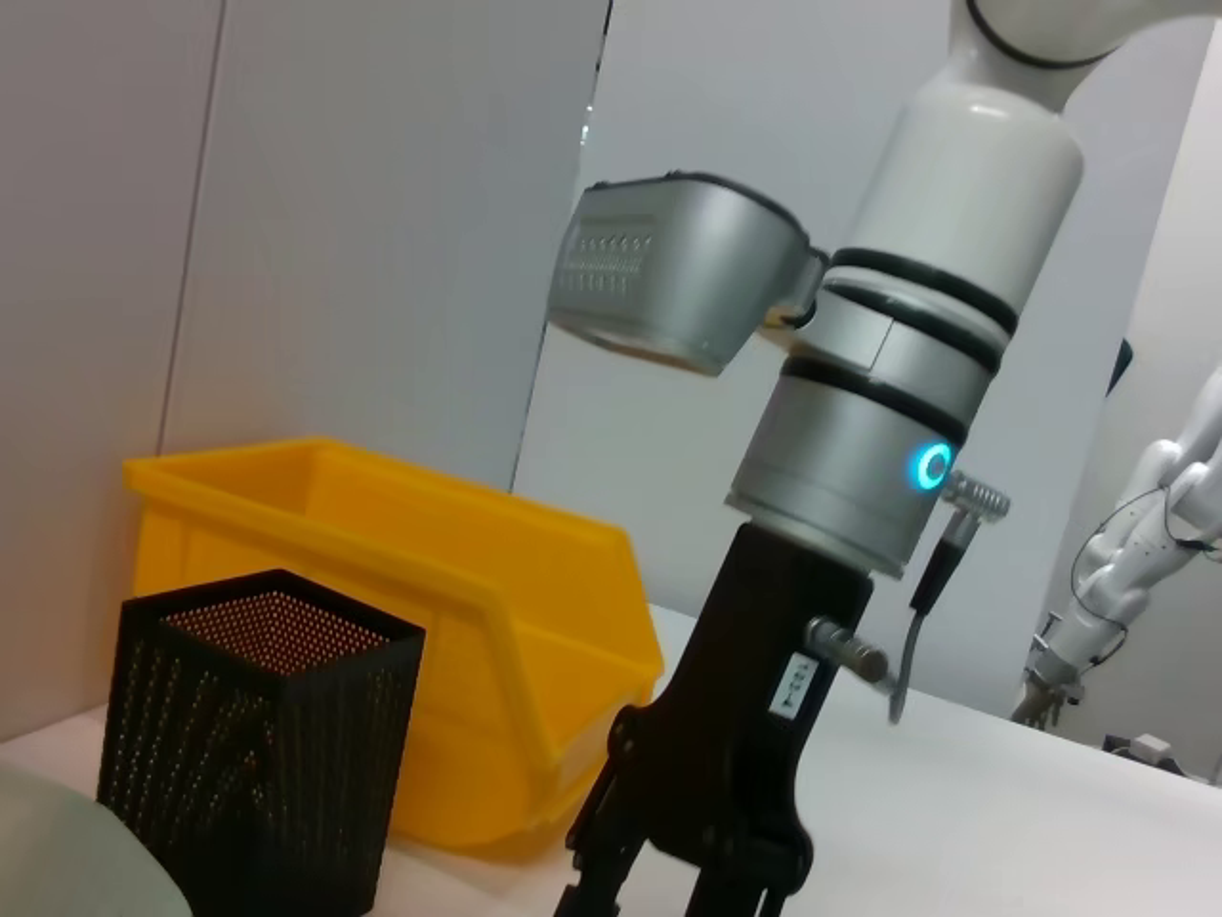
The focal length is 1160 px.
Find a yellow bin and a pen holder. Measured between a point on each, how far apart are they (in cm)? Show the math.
Yellow bin: pixel (421, 574), depth ≈ 45.4 cm
Pen holder: pixel (258, 767), depth ≈ 35.9 cm
Offset across the image ≈ 6.1 cm
Depth offset = 45.4 - 35.9 = 9.5 cm
Distance = √(offset across the image² + depth offset²) = √(6.1² + 9.5²) = 11.3 cm
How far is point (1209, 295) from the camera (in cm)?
240.1
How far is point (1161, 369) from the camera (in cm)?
244.5
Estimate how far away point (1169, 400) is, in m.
2.446
